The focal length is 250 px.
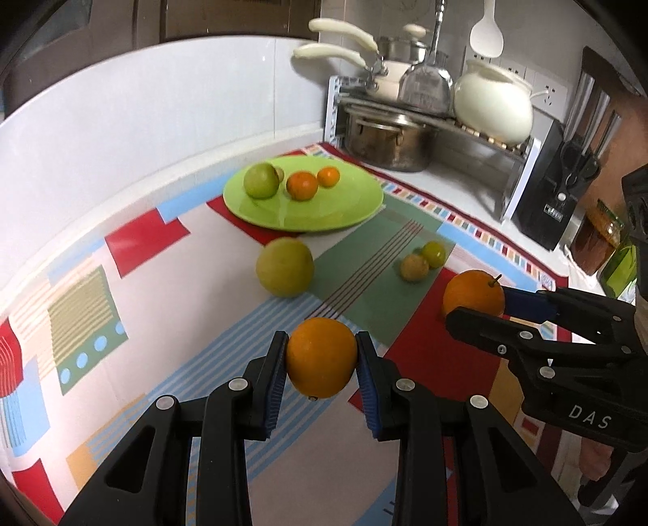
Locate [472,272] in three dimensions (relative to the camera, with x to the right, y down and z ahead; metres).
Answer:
(0.091, -0.001, 0.130)

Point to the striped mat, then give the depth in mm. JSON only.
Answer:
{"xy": [134, 363], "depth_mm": 156}

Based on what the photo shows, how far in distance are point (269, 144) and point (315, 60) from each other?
20.8 centimetres

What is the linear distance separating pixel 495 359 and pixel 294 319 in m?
0.190

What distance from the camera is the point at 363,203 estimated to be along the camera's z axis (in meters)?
0.316

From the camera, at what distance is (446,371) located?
0.174 metres

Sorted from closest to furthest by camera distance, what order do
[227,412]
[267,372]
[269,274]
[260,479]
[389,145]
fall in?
[227,412], [267,372], [260,479], [269,274], [389,145]

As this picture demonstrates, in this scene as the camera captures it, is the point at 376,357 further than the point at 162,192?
No

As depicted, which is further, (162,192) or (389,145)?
(389,145)

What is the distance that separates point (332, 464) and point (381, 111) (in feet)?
1.580

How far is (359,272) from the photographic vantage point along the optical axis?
0.245 metres

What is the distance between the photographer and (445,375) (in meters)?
0.172

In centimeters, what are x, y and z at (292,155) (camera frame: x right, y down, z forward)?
(-5.4, -21.8, 41.9)

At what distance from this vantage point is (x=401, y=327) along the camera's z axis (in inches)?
7.98

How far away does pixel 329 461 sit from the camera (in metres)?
0.127

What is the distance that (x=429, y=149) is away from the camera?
1.373ft

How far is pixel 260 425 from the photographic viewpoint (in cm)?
6.4

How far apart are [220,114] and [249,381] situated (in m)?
0.379
